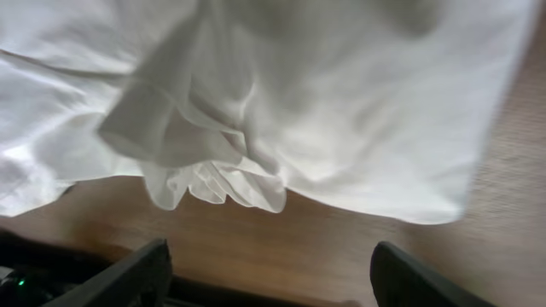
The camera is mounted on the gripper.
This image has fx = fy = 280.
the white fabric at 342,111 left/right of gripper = Right
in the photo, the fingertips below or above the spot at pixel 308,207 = Below
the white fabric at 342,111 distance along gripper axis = 93 millimeters
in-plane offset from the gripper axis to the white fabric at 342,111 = 43 millimeters right, then 24 millimeters up
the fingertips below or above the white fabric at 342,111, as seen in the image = Below
